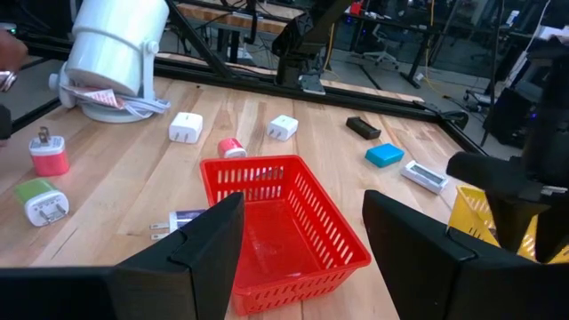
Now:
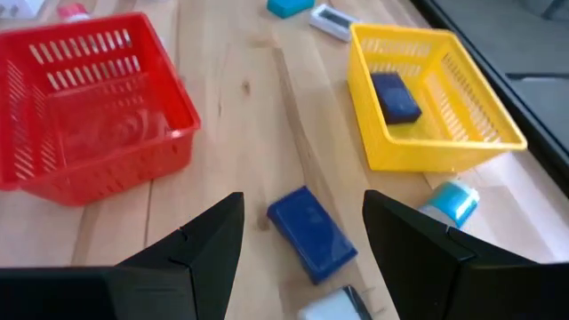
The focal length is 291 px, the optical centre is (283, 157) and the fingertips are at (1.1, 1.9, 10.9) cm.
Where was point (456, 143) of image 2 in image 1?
out of view
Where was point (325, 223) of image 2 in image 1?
out of view
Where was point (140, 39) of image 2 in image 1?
[291, 174]
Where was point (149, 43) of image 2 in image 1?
[301, 178]
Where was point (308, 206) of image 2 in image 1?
out of view
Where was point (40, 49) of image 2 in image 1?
[223, 173]
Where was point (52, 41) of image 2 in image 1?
[233, 169]
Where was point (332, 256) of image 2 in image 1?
out of view
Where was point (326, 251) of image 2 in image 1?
out of view
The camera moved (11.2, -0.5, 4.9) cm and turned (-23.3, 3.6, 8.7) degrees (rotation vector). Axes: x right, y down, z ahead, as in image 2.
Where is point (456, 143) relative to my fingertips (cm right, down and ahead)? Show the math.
Same point in image 1: out of view, so can't triangulate
Depth by eye ≈ 20.8 cm
Right of the camera = (x − centre x) × depth / focal length = (456 − 283) × 20.8 / 291 = 12.4 cm
Down from the camera = (y − centre y) × depth / focal length = (143 − 157) × 20.8 / 291 = -1.0 cm
Offset = (right, down, depth) − fingertips = (12.4, -1.0, 20.8) − (1.1, 1.9, 10.9) = (11.3, -2.9, 9.9) cm
Between the fingers? no
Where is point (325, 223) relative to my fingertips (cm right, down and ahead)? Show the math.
Same point in image 1: out of view, so can't triangulate
Depth by eye ≈ 20.2 cm
Right of the camera = (x − centre x) × depth / focal length = (325 − 283) × 20.2 / 291 = 2.9 cm
Down from the camera = (y − centre y) × depth / focal length = (223 − 157) × 20.2 / 291 = 4.6 cm
Offset = (right, down, depth) − fingertips = (2.9, 4.6, 20.2) − (1.1, 1.9, 10.9) = (1.8, 2.7, 9.3) cm
Between the fingers? no
